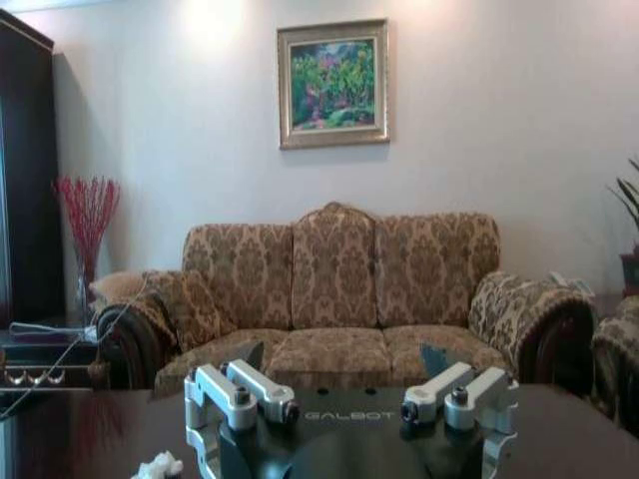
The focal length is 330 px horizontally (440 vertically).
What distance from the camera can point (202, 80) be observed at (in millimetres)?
2433

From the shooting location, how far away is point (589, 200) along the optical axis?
2.18 m

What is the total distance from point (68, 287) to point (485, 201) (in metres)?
3.24

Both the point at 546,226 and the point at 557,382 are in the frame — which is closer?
the point at 557,382

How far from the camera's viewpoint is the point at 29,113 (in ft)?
7.56

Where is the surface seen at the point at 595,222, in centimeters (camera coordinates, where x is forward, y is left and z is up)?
(217.9, -185.6, 10.4)

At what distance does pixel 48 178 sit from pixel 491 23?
11.038ft

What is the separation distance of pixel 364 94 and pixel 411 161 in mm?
491

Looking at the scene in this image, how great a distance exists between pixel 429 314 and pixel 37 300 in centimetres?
276.3

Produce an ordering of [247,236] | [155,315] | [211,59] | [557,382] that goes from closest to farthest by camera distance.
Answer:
[557,382] < [155,315] < [247,236] < [211,59]

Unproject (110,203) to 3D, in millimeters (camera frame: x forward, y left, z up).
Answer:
(2456, 1628, 227)

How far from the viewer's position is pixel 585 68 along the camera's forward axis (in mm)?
2167

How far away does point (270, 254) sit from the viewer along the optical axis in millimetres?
2092

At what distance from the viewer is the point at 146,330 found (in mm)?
1549

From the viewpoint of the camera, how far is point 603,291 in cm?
217.6

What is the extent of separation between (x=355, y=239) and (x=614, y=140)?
71.83 inches

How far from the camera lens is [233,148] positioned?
2.42m

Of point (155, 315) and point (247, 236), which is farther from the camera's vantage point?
point (247, 236)

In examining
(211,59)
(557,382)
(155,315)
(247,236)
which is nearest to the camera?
(557,382)

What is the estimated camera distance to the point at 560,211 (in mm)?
2200

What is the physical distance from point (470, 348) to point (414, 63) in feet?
5.09

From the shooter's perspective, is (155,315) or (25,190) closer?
(155,315)

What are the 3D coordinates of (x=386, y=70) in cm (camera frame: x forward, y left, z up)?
(227.5, -45.1, 91.2)
